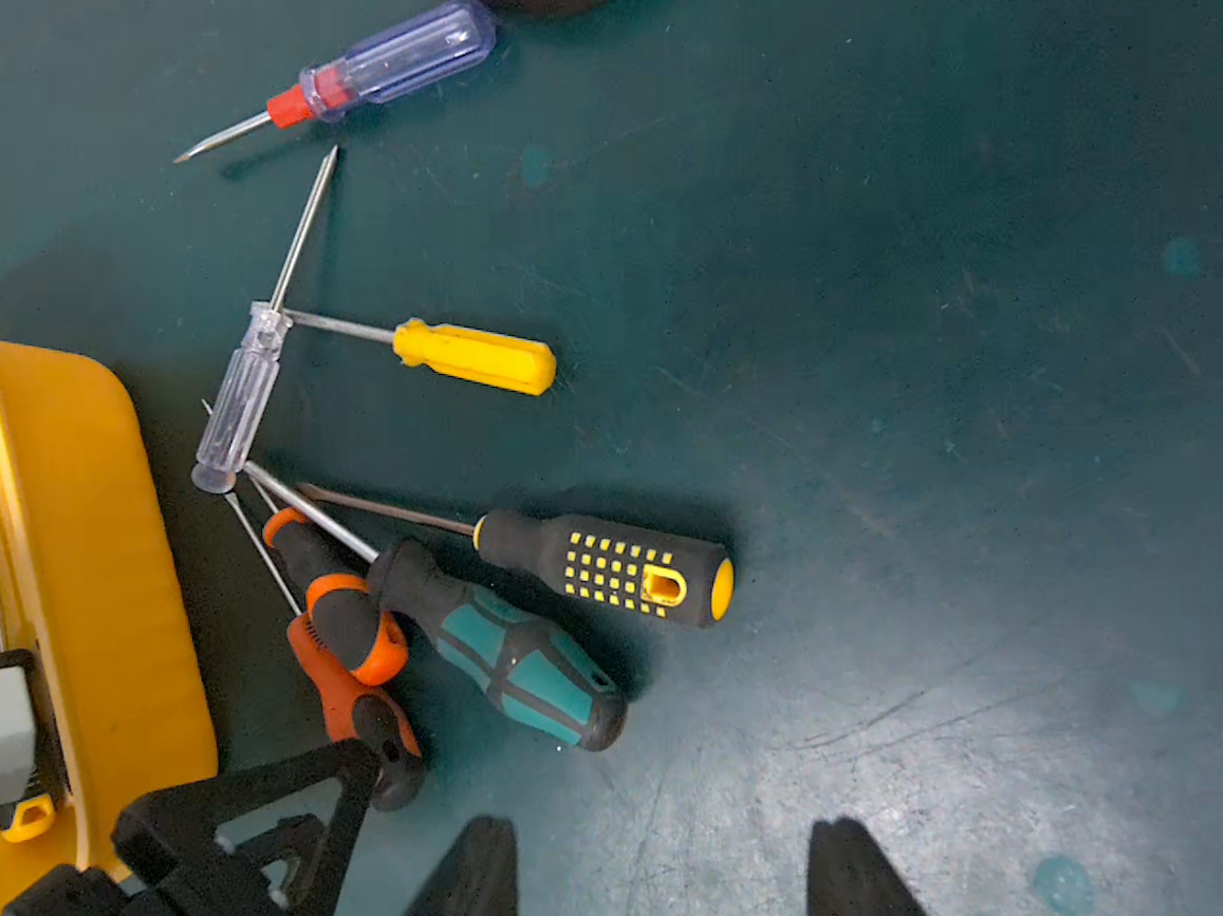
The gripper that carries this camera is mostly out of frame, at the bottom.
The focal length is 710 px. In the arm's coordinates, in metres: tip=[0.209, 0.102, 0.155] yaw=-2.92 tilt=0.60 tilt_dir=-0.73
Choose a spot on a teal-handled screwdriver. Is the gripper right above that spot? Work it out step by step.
Teal-handled screwdriver: pixel (515, 655)
Spot straight below the gripper: (812, 640)
Gap right in the picture ≈ -0.095 m
Gap up in the picture ≈ -0.007 m
Picture right, in the arm's axes = (cos(yaw), sin(yaw)) = (cos(-2.92), sin(-2.92)) = (-0.976, -0.220)
Picture up, in the arm's axes = (-sin(yaw), cos(yaw)) = (0.220, -0.976)
Move = gap right · picture right + gap up · picture up = -0.095 · (-0.976, -0.220) + (-0.007) · (0.220, -0.976) = (0.091, 0.028) m
Goal = tip + move = (0.209, 0.102) + (0.091, 0.028) = (0.300, 0.130) m
Length of the move = √(0.091² + 0.028²) = 0.095 m
Lined up (within 0.02 m)? 0.095 ≥ 0.02, so no
